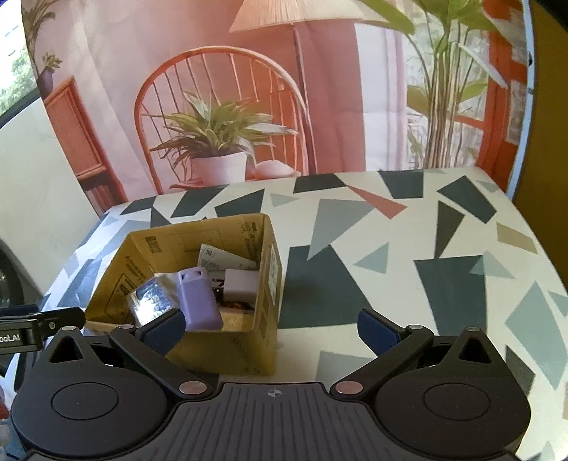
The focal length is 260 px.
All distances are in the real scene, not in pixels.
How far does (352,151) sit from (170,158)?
0.438m

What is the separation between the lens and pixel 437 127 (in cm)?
44.8

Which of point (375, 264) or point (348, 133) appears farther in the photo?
point (348, 133)

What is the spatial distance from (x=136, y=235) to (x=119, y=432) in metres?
0.355

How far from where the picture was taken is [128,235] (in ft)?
1.130

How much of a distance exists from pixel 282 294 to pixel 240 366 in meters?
0.126

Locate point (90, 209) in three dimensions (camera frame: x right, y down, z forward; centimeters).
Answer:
(-92.4, -19.6, 112.2)

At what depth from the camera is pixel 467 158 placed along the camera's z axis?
1.558 ft

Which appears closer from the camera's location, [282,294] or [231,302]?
[231,302]

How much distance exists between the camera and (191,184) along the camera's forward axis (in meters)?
0.661

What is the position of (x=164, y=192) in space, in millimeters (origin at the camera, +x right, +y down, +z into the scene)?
(-299, -156, 698)

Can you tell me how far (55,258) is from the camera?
3.808ft

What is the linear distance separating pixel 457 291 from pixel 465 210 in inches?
7.84

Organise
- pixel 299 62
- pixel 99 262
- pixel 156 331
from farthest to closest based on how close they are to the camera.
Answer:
pixel 99 262, pixel 299 62, pixel 156 331

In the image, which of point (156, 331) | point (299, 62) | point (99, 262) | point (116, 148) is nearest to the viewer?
point (156, 331)

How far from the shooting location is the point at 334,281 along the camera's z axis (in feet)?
1.152

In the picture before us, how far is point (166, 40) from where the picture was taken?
39.3 centimetres

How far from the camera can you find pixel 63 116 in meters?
0.529

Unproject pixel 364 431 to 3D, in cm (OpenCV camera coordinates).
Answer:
(1.9, 3.7, 4.2)

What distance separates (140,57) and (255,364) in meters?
0.628

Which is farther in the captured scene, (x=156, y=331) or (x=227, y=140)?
(x=227, y=140)

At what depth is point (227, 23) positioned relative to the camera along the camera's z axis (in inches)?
14.32

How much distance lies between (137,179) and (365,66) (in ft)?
2.088
